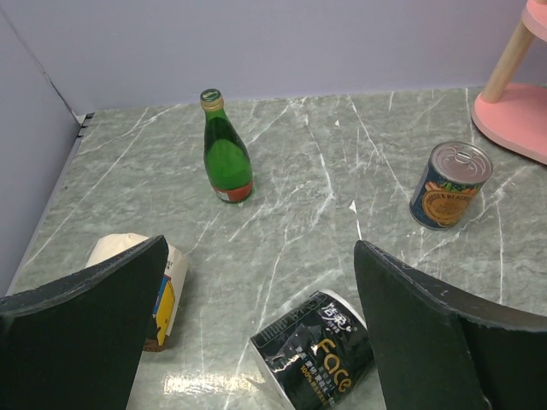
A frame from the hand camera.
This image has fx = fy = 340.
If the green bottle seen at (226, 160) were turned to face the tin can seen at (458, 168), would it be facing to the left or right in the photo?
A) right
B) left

A

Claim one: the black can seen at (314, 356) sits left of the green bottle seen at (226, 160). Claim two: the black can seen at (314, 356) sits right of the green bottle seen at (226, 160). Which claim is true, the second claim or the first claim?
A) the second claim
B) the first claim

A

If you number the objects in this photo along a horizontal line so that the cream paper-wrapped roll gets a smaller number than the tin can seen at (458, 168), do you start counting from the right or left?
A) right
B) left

B

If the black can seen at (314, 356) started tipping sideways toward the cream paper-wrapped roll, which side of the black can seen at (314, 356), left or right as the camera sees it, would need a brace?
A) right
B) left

B

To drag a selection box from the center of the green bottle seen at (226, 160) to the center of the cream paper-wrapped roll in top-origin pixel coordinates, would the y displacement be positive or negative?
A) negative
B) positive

B

